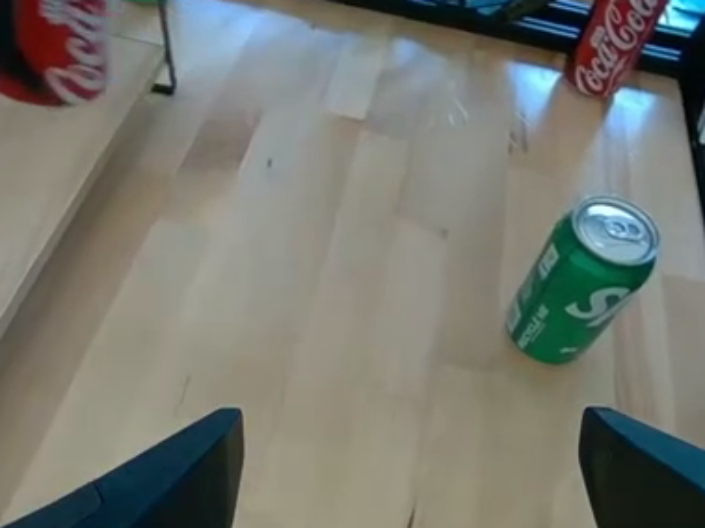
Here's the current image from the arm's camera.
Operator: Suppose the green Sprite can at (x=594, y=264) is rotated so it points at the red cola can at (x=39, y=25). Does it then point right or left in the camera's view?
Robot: Left.
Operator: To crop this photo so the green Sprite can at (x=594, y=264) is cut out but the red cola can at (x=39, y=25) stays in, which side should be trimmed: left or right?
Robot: Right.
